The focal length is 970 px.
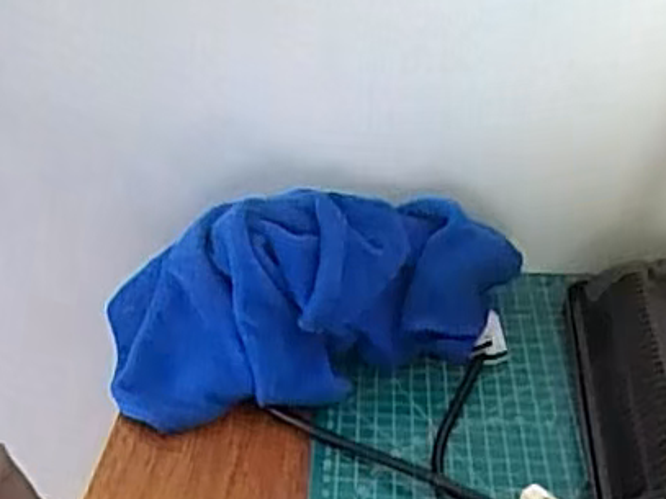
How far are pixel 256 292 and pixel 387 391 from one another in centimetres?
9.6

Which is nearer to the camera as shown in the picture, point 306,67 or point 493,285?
point 306,67

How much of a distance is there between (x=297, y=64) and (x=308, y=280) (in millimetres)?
119

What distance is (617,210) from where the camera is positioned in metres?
0.650

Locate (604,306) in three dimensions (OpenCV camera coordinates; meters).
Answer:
(0.161, 0.034, 0.581)

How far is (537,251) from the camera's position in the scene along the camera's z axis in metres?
0.698

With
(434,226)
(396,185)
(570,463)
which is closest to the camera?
(570,463)

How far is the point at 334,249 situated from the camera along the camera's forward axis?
548mm

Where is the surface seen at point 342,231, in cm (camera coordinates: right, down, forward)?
(0.6, -1.0, 55.6)

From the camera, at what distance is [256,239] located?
535 millimetres

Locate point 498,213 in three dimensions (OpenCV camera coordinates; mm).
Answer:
(112, -24, 662)

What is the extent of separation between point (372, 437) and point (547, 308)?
0.155 meters

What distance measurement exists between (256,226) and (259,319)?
52 mm

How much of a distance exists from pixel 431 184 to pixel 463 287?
10.0cm

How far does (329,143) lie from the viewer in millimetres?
612

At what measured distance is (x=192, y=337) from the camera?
554mm

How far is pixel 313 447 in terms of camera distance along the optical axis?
513 millimetres

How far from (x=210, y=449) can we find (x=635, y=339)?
0.802ft

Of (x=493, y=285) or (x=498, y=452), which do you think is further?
(x=493, y=285)

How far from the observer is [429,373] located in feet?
1.856

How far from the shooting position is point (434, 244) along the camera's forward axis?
54.8 cm

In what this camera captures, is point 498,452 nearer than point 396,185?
Yes

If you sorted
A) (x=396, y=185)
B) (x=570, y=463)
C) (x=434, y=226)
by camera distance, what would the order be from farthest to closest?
(x=396, y=185), (x=434, y=226), (x=570, y=463)
